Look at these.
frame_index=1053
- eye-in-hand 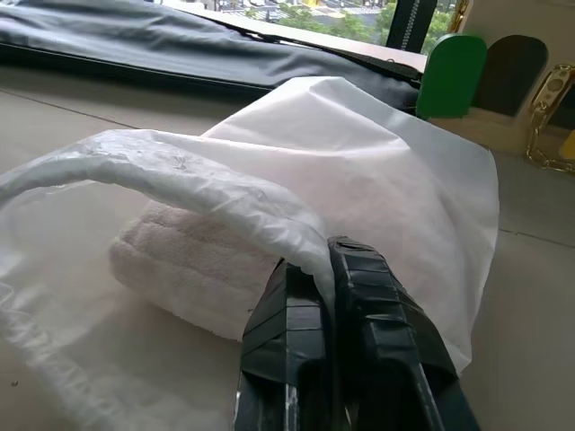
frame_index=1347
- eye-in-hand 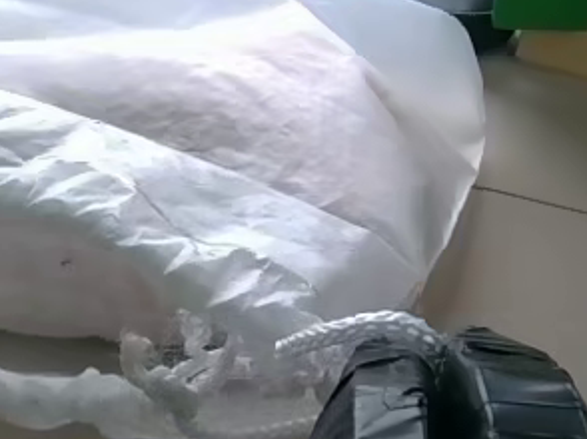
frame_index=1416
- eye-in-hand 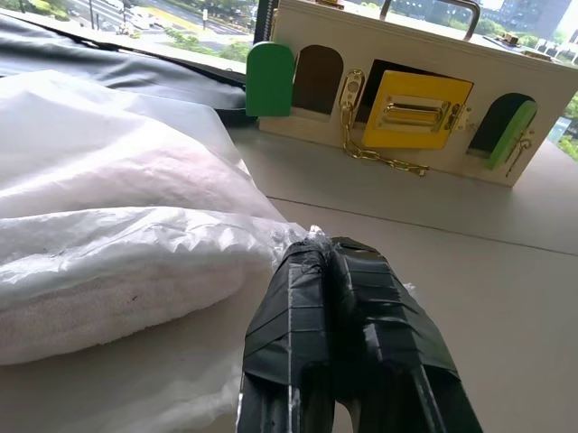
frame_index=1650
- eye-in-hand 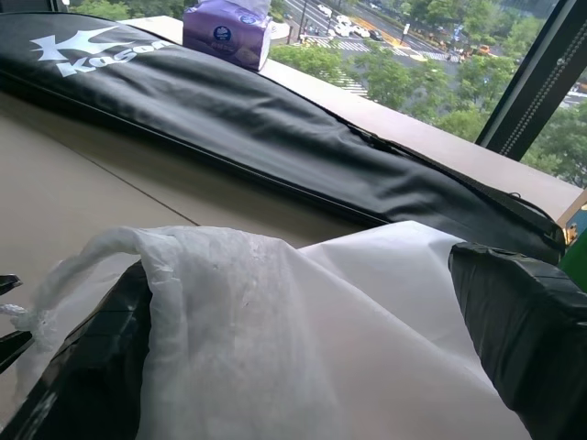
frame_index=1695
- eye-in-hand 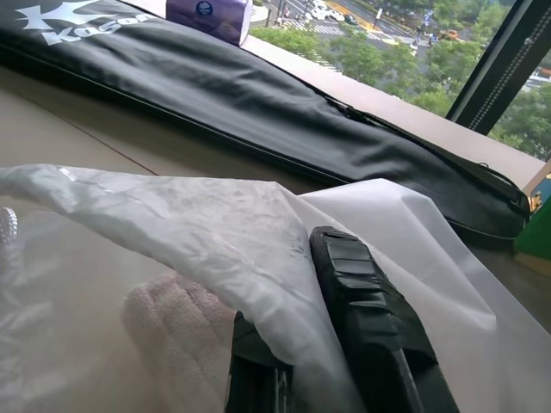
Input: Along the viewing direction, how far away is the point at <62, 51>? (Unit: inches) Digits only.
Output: 10.5
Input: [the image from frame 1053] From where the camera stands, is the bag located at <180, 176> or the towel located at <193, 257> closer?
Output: bag
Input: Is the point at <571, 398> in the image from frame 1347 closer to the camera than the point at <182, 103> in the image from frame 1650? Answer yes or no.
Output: Yes
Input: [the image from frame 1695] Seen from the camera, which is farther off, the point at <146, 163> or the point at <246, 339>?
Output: point at <146, 163>
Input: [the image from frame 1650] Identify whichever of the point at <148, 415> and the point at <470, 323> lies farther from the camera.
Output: point at <470, 323>
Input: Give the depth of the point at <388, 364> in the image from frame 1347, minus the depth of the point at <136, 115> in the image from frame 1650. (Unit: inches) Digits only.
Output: -7.5
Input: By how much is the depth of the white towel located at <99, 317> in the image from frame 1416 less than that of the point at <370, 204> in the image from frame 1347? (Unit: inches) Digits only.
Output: 2.8
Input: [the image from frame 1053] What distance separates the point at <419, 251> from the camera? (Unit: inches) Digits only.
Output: 4.6
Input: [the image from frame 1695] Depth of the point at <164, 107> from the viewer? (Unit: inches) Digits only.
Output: 10.0
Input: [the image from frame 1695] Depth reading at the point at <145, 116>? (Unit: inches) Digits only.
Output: 10.3
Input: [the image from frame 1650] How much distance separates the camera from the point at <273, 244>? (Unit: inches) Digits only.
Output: 4.9
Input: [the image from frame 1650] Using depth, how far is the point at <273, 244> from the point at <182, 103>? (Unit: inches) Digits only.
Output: 8.7
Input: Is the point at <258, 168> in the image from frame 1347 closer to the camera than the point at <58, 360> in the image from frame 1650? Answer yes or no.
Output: No
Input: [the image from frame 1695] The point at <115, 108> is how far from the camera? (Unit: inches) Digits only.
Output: 10.2
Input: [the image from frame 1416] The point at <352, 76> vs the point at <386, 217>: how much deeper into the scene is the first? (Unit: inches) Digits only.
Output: 1.7
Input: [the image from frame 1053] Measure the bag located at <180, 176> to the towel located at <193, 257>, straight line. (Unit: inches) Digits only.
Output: 2.2
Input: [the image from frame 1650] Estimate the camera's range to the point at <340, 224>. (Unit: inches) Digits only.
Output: 9.6
